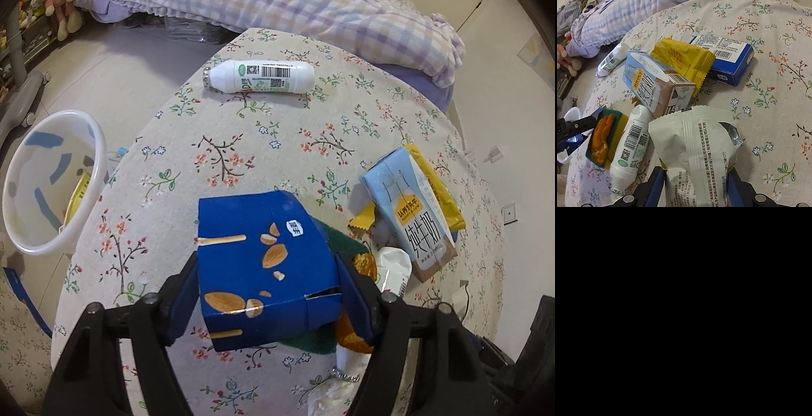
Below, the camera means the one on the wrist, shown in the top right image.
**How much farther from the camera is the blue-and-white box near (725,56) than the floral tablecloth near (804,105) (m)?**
0.042 meters

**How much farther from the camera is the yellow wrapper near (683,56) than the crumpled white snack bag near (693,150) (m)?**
0.085 meters

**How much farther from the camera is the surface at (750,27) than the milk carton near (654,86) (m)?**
0.051 meters

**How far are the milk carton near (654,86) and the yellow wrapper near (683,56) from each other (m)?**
0.055 meters

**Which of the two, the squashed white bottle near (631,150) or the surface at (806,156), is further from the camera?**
the squashed white bottle near (631,150)

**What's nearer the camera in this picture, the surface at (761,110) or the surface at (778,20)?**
the surface at (761,110)

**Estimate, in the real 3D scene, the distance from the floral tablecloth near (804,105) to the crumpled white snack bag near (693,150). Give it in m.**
0.136 meters

